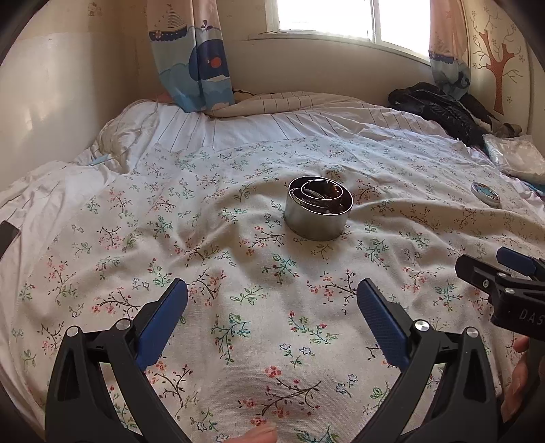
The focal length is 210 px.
Query: Not the length, the width: how wide is the tin near (x=318, y=211)?
Result: 91 millimeters
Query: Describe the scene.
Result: A bed or similar wide surface is covered with a pale sheet printed with small flowers and leaves, and a shiny metal container with something dark inside stands on it. A small round flat object and a dark bundle lie toward the right, with a window and patterned curtains behind. Black gripper parts reach in from the bottom and right.
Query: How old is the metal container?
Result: Can't tell from a photo.
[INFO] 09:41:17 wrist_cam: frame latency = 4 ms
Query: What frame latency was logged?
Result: The logged frame latency is 4 ms.
